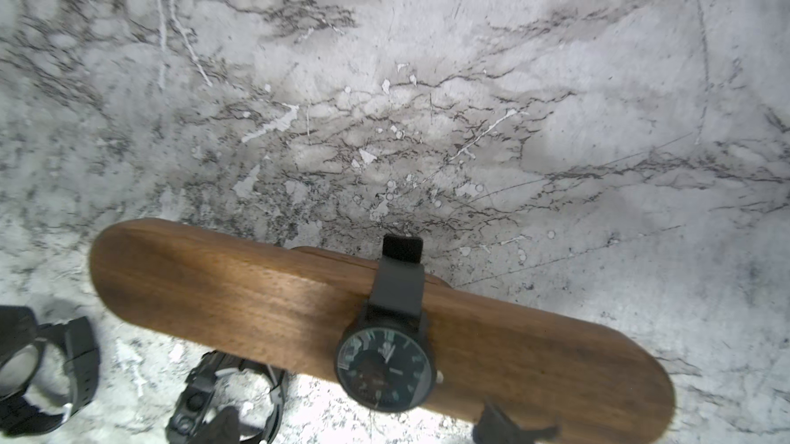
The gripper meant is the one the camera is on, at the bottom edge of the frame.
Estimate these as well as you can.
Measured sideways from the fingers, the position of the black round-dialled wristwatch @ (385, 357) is 9 mm to the right.
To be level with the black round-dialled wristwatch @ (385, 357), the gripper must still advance 26 mm.
